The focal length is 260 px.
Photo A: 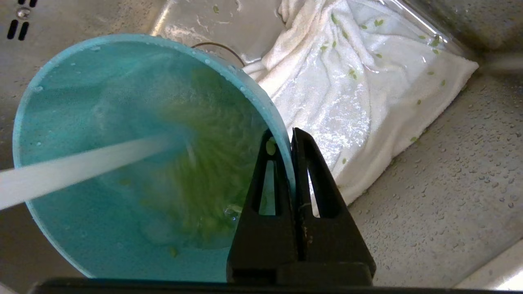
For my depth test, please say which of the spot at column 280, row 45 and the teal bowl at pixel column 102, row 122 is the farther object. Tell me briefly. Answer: It's the spot at column 280, row 45.
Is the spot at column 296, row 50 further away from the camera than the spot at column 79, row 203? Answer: yep
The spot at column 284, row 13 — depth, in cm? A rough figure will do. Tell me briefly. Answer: That's 35 centimeters.
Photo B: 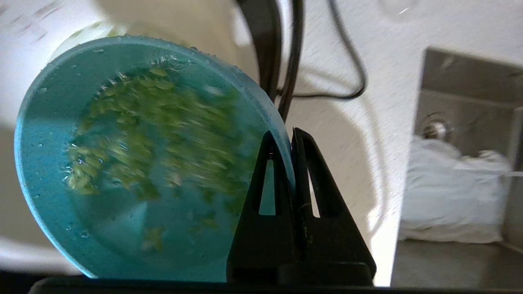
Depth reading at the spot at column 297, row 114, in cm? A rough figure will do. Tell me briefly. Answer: The spot at column 297, row 114 sits about 40 centimeters away.
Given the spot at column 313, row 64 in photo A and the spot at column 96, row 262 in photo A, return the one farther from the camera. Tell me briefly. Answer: Probably the spot at column 313, row 64 in photo A.
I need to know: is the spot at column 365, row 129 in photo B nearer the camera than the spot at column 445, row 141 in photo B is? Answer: yep
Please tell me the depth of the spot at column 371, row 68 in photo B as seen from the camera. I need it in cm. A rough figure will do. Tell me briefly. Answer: Roughly 42 centimeters from the viewpoint.
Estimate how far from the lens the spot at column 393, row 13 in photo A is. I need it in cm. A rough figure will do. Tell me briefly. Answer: About 33 centimeters from the camera.
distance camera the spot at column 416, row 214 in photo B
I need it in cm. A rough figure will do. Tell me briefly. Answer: Close to 70 centimeters.
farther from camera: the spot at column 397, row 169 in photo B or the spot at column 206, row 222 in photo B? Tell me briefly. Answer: It's the spot at column 397, row 169 in photo B.
